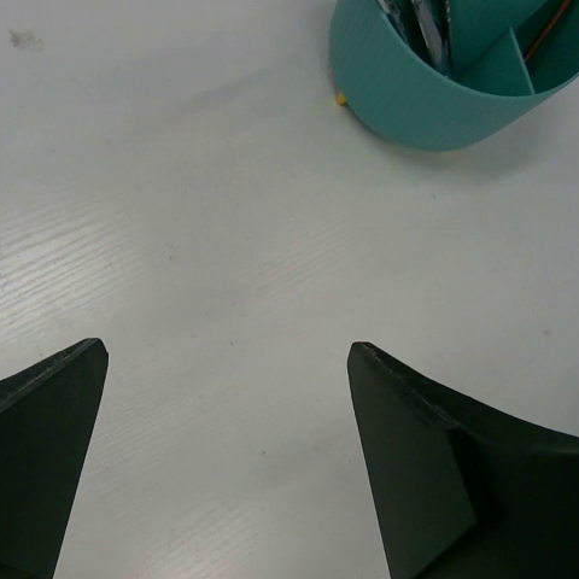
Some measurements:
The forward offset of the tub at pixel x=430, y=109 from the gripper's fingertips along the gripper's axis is 0.179 m.
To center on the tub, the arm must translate right.
